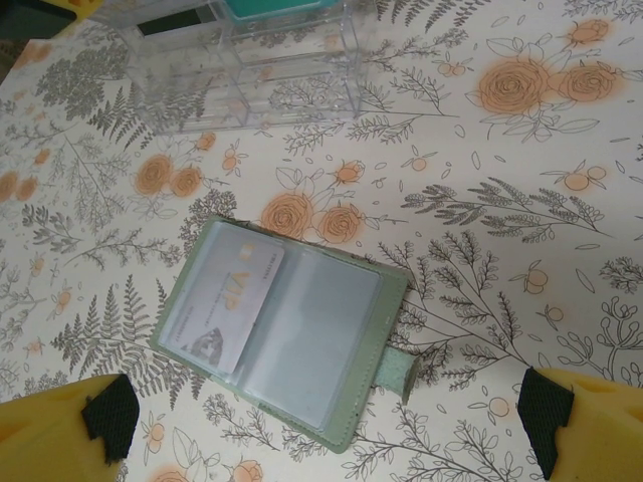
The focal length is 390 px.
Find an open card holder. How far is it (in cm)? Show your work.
Pixel: (290, 336)
Edges: (248, 399), (306, 244)
Apparent size = √((306 − 248)² + (399 − 244)²) = 165 px
Real size ≈ 10.2 cm
Depth = focal length × real size / apparent size = 390 × 10.2 / 165 = 24.1 cm
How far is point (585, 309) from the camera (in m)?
0.195
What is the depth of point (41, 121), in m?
0.449
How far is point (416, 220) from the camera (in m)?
0.243
